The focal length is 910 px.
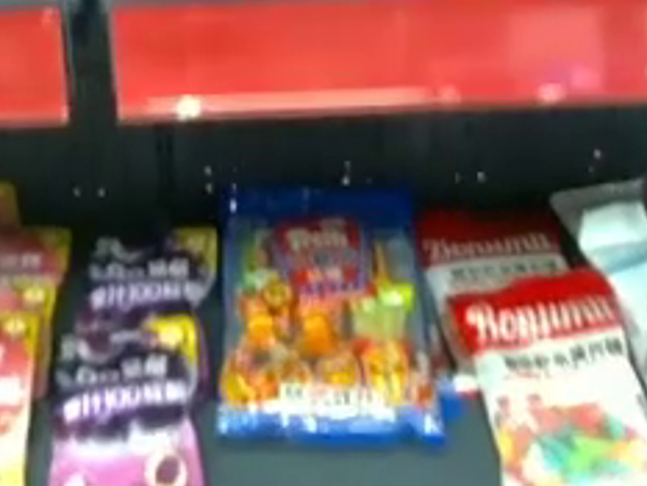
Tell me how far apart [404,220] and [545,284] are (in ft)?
0.420

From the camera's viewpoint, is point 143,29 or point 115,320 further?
point 115,320

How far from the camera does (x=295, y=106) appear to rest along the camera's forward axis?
0.335 metres

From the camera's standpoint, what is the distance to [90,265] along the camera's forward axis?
755mm

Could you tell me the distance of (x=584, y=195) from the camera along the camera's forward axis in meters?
0.815

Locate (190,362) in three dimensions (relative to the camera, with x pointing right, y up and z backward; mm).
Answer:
(-102, -91, -685)

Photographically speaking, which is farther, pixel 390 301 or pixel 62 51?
pixel 390 301

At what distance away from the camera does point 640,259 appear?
0.737 m

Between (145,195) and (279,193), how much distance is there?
0.398 feet

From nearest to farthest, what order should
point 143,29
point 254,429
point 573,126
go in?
point 143,29 → point 254,429 → point 573,126

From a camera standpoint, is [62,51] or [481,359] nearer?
[62,51]

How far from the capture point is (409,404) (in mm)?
656

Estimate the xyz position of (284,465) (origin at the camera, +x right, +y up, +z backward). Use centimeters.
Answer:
(-2.9, -15.8, -64.7)

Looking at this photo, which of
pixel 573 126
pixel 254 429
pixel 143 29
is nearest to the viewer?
pixel 143 29

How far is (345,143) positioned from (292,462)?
0.279m

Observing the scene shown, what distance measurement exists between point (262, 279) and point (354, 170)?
0.487 ft

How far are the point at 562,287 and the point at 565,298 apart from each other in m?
0.014

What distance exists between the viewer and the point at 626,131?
81.2cm

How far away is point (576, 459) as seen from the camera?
2.163 ft

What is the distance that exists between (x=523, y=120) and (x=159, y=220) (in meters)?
0.328

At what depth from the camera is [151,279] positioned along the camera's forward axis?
0.737 m

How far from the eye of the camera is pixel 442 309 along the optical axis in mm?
722

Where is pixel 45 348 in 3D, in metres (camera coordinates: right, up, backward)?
(-0.218, -0.084, -0.695)
